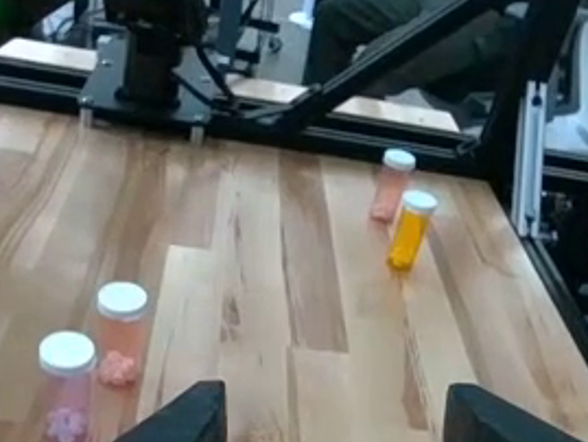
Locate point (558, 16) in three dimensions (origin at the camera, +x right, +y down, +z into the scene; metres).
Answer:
(0.246, -0.188, 0.683)

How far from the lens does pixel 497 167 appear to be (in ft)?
2.472

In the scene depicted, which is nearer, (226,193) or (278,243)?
(278,243)

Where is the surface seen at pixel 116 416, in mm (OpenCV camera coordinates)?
(-100, 111, 389)

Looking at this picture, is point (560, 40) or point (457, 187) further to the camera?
point (457, 187)

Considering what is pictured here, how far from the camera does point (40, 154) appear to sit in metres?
0.629

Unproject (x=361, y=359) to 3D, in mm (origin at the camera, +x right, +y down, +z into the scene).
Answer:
(46, 94, 473)

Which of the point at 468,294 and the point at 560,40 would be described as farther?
the point at 560,40

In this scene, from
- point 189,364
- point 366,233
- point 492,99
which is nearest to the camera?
point 189,364

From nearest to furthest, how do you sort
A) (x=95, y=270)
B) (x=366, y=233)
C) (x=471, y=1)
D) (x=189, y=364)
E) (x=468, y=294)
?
(x=189, y=364) → (x=95, y=270) → (x=468, y=294) → (x=366, y=233) → (x=471, y=1)

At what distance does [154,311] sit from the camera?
18.67 inches

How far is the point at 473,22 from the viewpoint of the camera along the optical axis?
0.743 meters

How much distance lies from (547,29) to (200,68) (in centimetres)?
34.5

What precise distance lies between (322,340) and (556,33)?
0.401 meters

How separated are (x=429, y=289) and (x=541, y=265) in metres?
0.132

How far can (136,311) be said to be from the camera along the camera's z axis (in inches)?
14.88

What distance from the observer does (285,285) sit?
530 mm

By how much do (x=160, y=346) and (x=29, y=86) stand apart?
15.02 inches

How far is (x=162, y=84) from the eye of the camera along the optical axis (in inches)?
27.83

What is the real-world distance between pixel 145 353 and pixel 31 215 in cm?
17.5

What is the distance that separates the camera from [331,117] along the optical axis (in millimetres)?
777

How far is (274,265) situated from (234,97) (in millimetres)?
252

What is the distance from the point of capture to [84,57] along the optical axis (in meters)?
0.803
